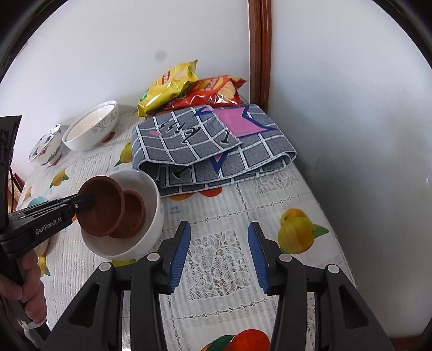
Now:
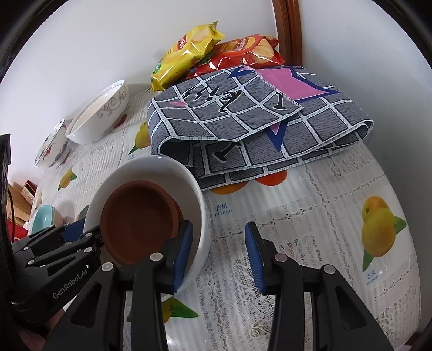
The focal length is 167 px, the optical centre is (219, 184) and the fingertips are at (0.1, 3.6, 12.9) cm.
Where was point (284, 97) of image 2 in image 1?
[230, 134]
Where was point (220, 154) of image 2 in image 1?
[177, 173]
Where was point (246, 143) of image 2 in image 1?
[195, 166]
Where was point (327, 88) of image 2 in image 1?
[268, 125]
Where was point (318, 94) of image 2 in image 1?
[258, 131]
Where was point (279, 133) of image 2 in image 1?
[220, 160]
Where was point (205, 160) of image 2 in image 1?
[167, 176]
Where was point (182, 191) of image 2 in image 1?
[149, 193]
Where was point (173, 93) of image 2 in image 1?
[152, 124]
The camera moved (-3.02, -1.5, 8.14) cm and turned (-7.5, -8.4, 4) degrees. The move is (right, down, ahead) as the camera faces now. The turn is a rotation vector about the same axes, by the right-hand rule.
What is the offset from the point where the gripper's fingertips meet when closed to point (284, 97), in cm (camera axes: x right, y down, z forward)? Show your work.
Match in image 1: (230, 134)
Lens distortion: too large to triangulate
Depth by eye ~ 17.4 cm
Right of the camera ~ 8.0 cm
Down from the camera ~ -10.7 cm
From the fingertips = (right, down, depth) - fingertips = (8.0, -10.7, 17.4) - (0.1, 3.6, 12.9) = (7.9, -14.3, 4.5) cm
If I closed now, would that point be between the fingertips? no
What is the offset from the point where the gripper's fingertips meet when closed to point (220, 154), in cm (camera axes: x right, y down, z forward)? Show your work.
Match in image 1: (177, 173)
Lens distortion: small
Without the rotation = (177, 173) rotated by (7.5, 8.4, -4) degrees = (200, 153)
Parallax in x = 200 - 220 = -20 px
Pixels from centre = 200 - 219 = -19 px
Depth = (focal length * move right - pixels from centre * move ahead) / parallax = (167 * (-3.02) - (-19) * 8.14) / (-20) = (-504.34 - (-154.66)) / (-20) = -349.68 / (-20) = 17.5 cm
Right of the camera = (x - centre x) * depth / focal length = (220 - 219) * 17.5 / 167 = 0.1 cm
Down from the camera = (y - centre y) * depth / focal length = (154 - 184) * 17.5 / 167 = -3.1 cm
From the fingertips = (right, down, depth) - fingertips = (0.1, -3.1, 17.5) - (0.1, 3.6, 12.9) = (0.0, -6.7, 4.6) cm
If I closed now, would that point be between the fingertips? no
